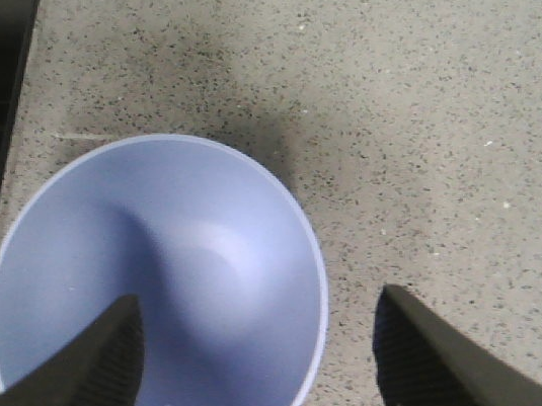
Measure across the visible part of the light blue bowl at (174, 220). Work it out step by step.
Real span: about 14.9 cm
Opposite edges: (13, 225), (320, 355)
Span in pixels = sqrt((320 - 13)^2 + (355 - 225)^2) = 333 px
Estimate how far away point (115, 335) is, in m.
0.09
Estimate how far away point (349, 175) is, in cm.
29.7
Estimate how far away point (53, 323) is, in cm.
24.9
